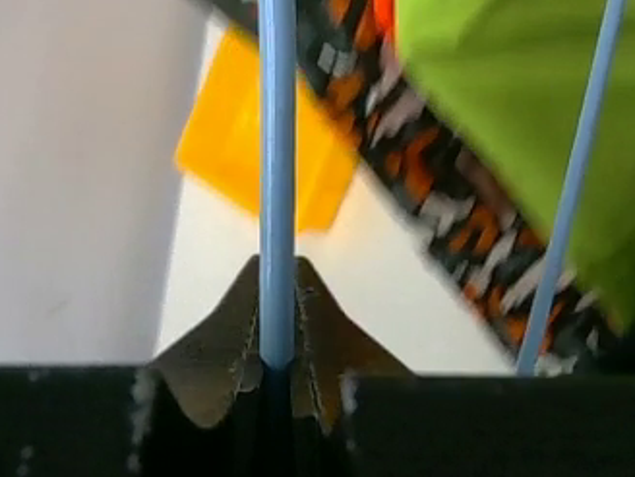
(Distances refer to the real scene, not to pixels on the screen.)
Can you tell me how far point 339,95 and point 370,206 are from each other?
0.41 m

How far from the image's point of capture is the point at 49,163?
94.5 cm

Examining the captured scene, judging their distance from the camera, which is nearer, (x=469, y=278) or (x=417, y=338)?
(x=469, y=278)

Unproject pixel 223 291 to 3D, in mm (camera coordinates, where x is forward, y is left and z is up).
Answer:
(930, 116, -59)

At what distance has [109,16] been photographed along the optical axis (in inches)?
38.63

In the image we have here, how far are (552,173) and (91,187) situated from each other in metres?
0.80

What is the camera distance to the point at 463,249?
0.48 meters

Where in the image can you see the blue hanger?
[272,74]

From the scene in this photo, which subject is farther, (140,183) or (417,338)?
(140,183)

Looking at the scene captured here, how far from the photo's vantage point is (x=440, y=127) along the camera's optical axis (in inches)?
16.08

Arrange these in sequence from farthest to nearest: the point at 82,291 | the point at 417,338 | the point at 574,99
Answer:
the point at 82,291
the point at 417,338
the point at 574,99

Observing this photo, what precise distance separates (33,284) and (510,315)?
0.65 m

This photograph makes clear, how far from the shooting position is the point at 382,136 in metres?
0.40

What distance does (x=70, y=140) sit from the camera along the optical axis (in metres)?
0.96

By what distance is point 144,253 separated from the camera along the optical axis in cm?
106.2

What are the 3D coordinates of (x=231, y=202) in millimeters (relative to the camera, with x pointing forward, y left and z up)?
(920, 107, 47)

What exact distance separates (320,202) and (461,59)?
54.6cm

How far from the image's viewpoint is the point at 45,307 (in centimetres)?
96.5
